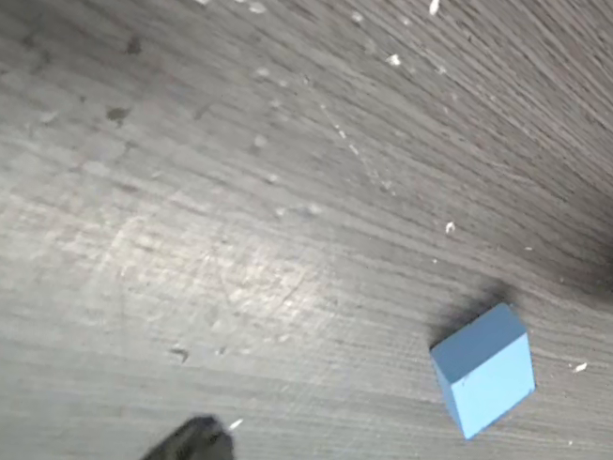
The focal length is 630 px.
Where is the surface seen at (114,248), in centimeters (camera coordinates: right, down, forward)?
(-3.6, 0.2, 15.2)

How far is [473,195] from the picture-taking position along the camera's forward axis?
180 mm

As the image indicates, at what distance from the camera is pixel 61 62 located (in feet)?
0.417

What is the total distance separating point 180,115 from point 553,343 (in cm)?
16.4

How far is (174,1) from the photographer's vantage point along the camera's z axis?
0.126 metres

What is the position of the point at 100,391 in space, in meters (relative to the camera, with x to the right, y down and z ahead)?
(-0.041, 0.031, 0.171)

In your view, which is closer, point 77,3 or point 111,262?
point 77,3

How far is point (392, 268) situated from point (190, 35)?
8.4 cm

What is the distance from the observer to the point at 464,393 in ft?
0.659

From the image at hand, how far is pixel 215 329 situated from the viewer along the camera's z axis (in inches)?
6.82

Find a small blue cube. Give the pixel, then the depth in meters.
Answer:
[482, 369], 0.199 meters

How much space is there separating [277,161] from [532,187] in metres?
0.082

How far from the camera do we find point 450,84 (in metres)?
0.156

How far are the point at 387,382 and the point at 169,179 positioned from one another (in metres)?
0.098

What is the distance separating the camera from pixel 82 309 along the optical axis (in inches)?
6.19

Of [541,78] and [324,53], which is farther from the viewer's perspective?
[541,78]

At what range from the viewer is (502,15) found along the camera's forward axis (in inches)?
5.87

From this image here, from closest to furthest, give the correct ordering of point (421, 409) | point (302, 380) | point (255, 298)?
1. point (255, 298)
2. point (302, 380)
3. point (421, 409)
